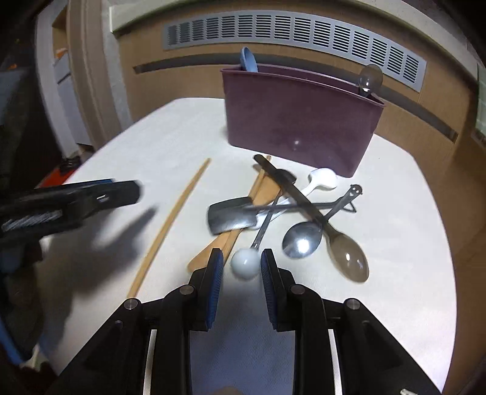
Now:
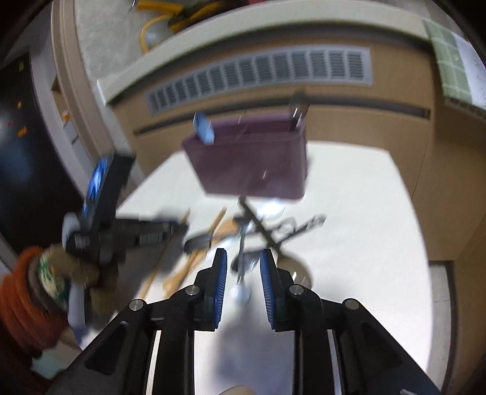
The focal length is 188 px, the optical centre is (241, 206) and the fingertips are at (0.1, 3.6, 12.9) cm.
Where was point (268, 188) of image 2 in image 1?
[315, 156]
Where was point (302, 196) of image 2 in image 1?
[352, 175]
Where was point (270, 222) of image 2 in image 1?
[322, 194]
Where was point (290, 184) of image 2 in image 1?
[347, 157]
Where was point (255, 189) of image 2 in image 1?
[298, 153]
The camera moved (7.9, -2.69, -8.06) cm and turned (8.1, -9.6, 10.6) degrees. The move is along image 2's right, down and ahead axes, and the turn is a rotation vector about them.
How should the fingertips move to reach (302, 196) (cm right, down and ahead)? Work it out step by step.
Same point in image 1: (352, 175)
Lens distortion: too large to triangulate
Depth by eye ≈ 26.9 cm
Right of the camera ≈ 9.0 cm
Down from the camera ≈ -1.5 cm
From the fingertips = (right, down, depth) − fingertips = (9.0, -1.5, 26.9) − (0.1, 3.6, 12.9) = (8.9, -5.1, 14.0) cm
Between the fingers? no
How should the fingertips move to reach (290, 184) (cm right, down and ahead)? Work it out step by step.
Same point in image 1: (347, 157)
Lens distortion: too large to triangulate
Depth by eye ≈ 25.1 cm
Right of the camera ≈ 6.7 cm
Down from the camera ≈ -3.0 cm
From the fingertips = (right, down, depth) − fingertips = (6.7, -3.0, 25.1) − (0.1, 3.6, 12.9) = (6.6, -6.6, 12.2) cm
Between the fingers? no
